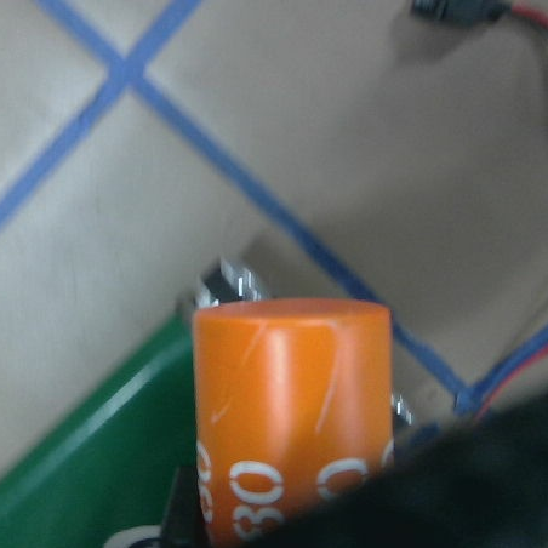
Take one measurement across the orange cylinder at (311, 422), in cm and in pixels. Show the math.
Physical size ≈ 4.3 cm
Edges: (198, 427), (390, 420)
Size in pixels = √((390 - 198)² + (427 - 420)²) = 192 px
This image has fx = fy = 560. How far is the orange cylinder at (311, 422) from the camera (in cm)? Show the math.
Depth = focal length × physical size / size in pixels = 560 × 4.3 / 192 = 12.5 cm
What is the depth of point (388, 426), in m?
0.126
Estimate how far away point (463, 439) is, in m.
0.155
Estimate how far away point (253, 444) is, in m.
0.119
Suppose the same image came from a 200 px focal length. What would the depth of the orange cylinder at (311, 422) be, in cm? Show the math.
Depth = focal length × physical size / size in pixels = 200 × 4.3 / 192 = 4.5 cm
